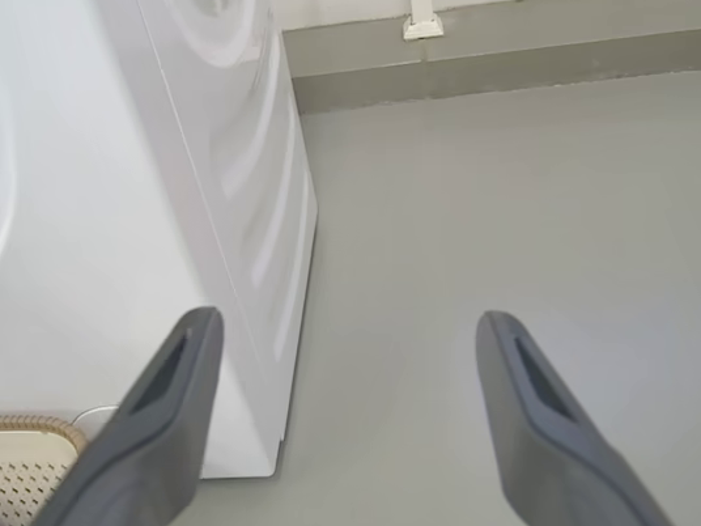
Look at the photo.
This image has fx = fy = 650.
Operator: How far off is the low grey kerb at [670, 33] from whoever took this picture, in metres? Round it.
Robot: 1.02 metres
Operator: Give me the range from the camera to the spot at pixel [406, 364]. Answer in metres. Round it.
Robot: 0.67 metres
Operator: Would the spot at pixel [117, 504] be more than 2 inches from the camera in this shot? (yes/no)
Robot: yes
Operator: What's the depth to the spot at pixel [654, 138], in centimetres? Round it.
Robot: 92 centimetres
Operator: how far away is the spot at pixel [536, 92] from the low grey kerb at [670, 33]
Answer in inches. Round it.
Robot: 9 inches
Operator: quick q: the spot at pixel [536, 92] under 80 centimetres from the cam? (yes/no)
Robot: no
